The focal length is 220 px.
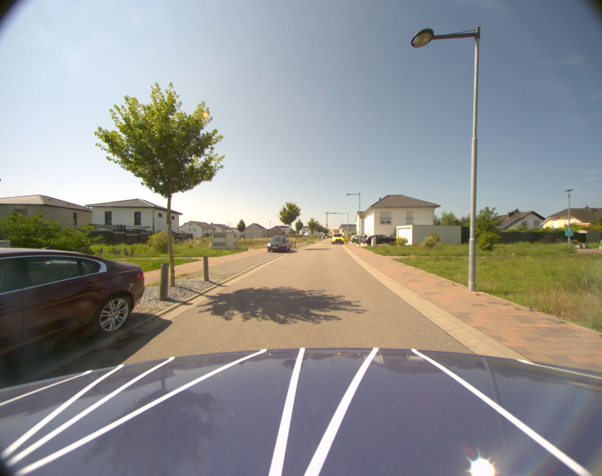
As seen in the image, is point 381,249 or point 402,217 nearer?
point 381,249

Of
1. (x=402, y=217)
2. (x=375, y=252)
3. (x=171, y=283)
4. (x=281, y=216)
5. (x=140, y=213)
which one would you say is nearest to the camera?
(x=171, y=283)

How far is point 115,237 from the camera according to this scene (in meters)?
22.8

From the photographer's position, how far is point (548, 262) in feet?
32.5

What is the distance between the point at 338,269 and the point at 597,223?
52742mm

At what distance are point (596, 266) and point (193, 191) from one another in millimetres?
15719

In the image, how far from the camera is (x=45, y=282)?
3.33 m

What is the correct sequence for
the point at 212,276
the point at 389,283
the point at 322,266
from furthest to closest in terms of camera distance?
the point at 322,266, the point at 212,276, the point at 389,283

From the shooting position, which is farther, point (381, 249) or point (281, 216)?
point (281, 216)

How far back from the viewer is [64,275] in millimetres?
3425

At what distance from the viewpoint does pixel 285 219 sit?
24.5 meters

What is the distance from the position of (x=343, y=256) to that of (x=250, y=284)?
987cm

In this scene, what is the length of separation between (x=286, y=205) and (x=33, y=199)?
42387mm

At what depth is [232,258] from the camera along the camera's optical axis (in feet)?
49.1

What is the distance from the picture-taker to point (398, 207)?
33.5 metres

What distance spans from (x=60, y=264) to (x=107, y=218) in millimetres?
43107

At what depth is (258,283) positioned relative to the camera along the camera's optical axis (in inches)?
307

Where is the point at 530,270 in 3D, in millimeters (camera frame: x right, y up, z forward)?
(8670, -1248, 8123)

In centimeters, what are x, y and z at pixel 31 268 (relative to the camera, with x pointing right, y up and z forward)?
(-335, -38, 273)

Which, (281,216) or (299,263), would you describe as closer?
(299,263)

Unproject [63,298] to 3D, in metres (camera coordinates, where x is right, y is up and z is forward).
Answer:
(-3.07, -0.78, 2.83)

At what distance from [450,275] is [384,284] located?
8.24ft

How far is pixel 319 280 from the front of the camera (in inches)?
315
